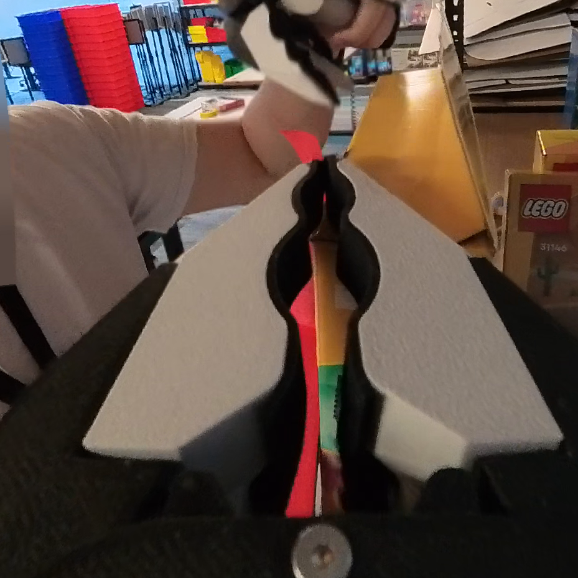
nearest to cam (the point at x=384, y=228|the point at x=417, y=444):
the point at x=417, y=444
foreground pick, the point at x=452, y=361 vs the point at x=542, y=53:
the point at x=452, y=361
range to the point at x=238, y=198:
572mm
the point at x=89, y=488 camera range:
67mm
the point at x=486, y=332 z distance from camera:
80mm
